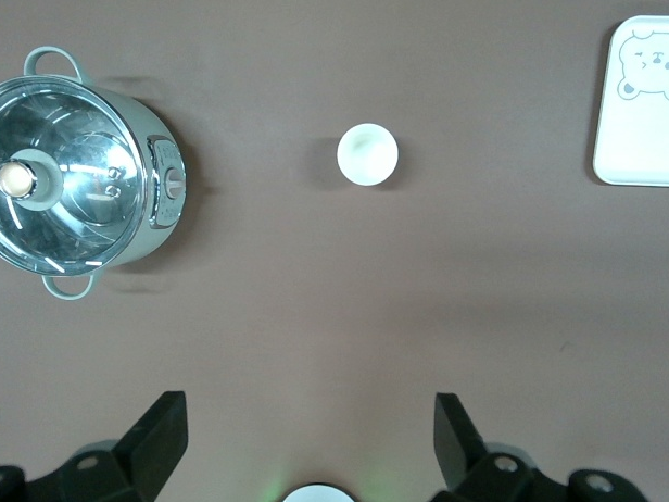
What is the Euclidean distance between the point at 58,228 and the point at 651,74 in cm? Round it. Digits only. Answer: 83
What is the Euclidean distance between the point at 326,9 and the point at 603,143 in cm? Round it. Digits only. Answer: 43
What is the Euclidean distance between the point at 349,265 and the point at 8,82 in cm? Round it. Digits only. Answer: 48
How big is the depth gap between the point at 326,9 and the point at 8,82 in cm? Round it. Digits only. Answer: 9
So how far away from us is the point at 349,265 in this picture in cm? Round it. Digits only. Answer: 64
